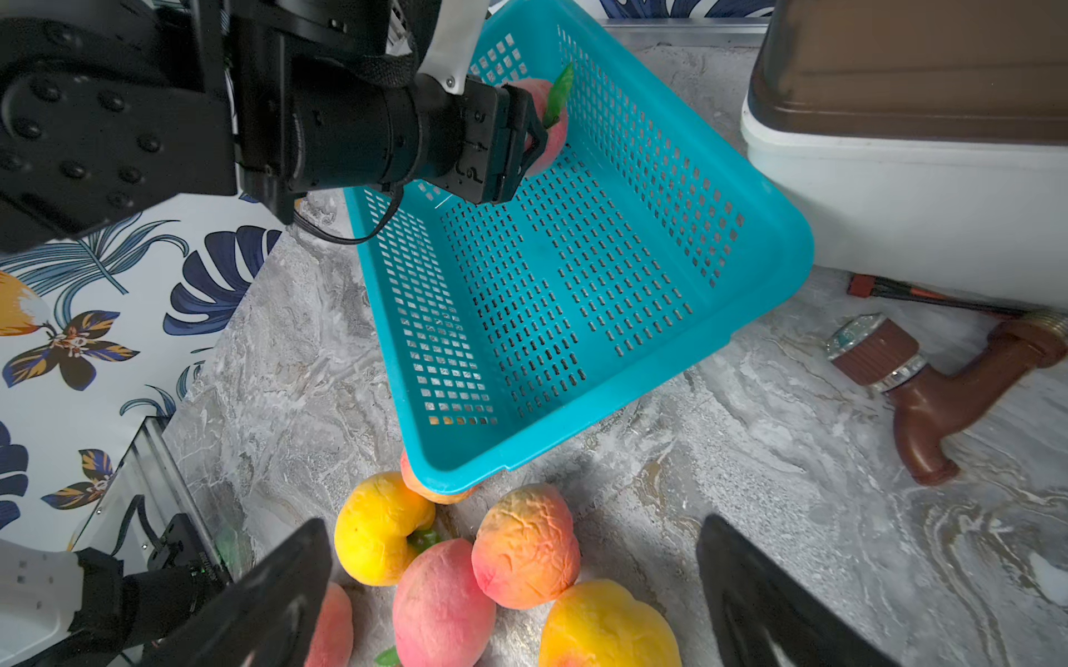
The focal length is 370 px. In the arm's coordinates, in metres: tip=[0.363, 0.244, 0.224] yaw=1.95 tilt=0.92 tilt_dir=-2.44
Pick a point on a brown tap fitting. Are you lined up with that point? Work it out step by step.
Brown tap fitting: at (940, 404)
Where the gripper would land if lowered straight down: (628, 509)
Error right in the image ~ 0.177 m
Error up in the image ~ 0.055 m
Image right, in the arm's axes = (cos(yaw), sin(yaw)) = (cos(1.95), sin(1.95)) = (-0.370, 0.929)
Image up, in the arm's axes = (-sin(yaw), cos(yaw)) = (-0.929, -0.370)
Move = error right * image right + error up * image up = 0.177 * (-0.370, 0.929) + 0.055 * (-0.929, -0.370) = (-0.117, 0.144) m
Goal = tip + move = (0.363, 0.244) + (-0.117, 0.144) = (0.246, 0.388) m
Length of the move = sqrt((-0.117)**2 + 0.144**2) = 0.186 m
Lined up (within 0.02 m)? 0.186 >= 0.02, so no
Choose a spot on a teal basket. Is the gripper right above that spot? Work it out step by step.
Teal basket: at (550, 302)
Where the gripper would land if lowered straight down: (628, 509)
Error right in the image ~ -0.054 m
Error up in the image ~ 0.165 m
Image right, in the arm's axes = (cos(yaw), sin(yaw)) = (cos(1.95), sin(1.95)) = (-0.370, 0.929)
Image up, in the arm's axes = (-sin(yaw), cos(yaw)) = (-0.929, -0.370)
Move = error right * image right + error up * image up = -0.054 * (-0.370, 0.929) + 0.165 * (-0.929, -0.370) = (-0.133, -0.111) m
Goal = tip + move = (0.363, 0.244) + (-0.133, -0.111) = (0.230, 0.133) m
Length of the move = sqrt((-0.133)**2 + (-0.111)**2) = 0.173 m
Lined up (within 0.02 m)? 0.173 >= 0.02, so no
